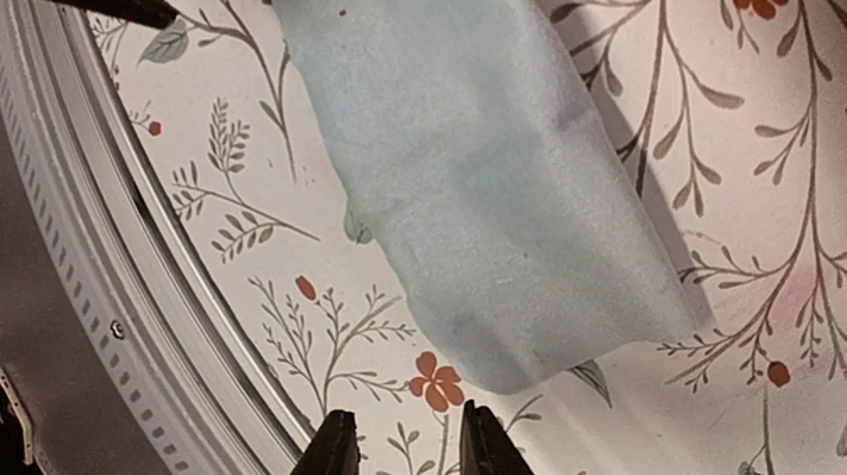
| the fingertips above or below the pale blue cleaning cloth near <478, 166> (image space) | Below |
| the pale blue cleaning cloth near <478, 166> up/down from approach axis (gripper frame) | Up: 4.3 cm |
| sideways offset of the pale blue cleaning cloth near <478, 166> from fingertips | Right: 1.7 cm |
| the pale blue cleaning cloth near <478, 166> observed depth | 11.3 cm |
